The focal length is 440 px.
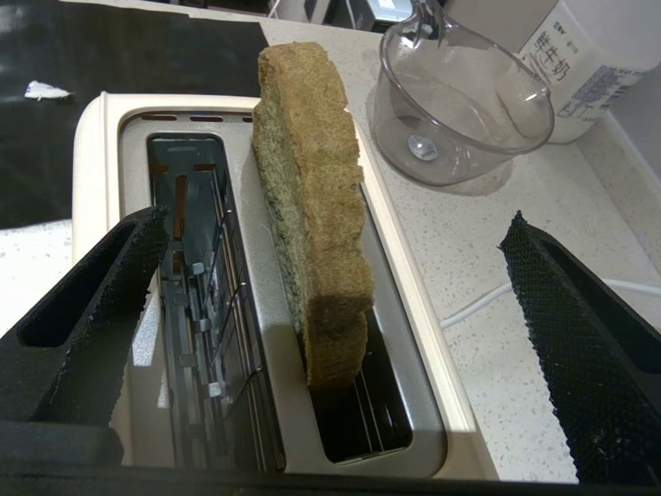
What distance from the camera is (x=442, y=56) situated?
18.12 inches

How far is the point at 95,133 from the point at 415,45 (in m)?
0.359

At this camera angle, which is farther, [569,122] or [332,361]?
[569,122]

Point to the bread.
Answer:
(312, 207)

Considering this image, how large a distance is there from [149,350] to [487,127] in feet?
1.414

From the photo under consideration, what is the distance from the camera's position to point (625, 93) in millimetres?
509

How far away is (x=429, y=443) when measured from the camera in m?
0.138

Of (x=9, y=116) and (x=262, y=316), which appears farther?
(x=9, y=116)

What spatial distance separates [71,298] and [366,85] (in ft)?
1.557

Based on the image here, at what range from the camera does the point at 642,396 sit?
77 mm

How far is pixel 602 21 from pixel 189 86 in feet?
1.330

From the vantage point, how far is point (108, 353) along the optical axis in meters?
0.086

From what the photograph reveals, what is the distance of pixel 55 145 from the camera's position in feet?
1.090

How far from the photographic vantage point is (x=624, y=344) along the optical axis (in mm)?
90

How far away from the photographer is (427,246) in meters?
0.412

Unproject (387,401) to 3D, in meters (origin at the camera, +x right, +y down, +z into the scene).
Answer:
(0.018, 0.049, 0.144)

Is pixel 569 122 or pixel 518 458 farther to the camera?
pixel 569 122

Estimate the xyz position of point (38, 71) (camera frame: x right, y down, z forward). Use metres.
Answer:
(-0.255, -0.155, 0.363)
